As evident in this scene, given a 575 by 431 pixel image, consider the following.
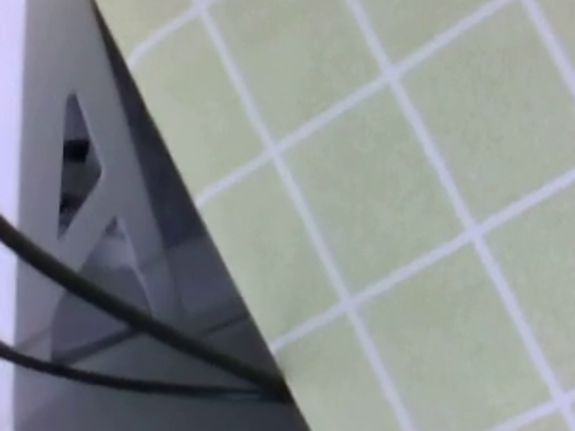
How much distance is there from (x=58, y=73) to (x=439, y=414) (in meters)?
0.188

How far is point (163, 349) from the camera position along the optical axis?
22.34 inches

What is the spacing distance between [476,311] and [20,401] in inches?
10.03

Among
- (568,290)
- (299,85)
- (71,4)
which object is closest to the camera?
(568,290)

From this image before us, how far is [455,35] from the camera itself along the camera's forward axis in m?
0.303

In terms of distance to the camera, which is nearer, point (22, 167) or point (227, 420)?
point (22, 167)

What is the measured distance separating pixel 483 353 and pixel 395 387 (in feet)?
0.088

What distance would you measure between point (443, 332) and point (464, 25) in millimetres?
80

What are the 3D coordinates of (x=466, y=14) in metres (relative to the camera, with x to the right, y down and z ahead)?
(0.046, -0.052, 0.302)

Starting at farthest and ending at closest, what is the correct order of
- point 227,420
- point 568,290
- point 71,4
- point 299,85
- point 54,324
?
1. point 227,420
2. point 54,324
3. point 71,4
4. point 299,85
5. point 568,290

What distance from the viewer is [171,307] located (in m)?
0.553

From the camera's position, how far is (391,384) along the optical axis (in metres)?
0.312

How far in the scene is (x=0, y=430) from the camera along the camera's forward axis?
492mm

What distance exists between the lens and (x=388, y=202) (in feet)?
1.023

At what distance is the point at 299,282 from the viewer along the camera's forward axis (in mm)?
324

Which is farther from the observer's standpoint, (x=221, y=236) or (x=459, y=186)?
(x=221, y=236)

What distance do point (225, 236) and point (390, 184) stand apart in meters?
0.054

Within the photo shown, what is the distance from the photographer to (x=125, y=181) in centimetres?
46.4

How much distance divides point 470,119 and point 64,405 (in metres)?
0.288

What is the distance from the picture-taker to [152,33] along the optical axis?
345 millimetres

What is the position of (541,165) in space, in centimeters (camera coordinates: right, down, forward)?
(6.4, -1.3, 29.3)

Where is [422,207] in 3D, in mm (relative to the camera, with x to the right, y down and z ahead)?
(36, -2, 307)
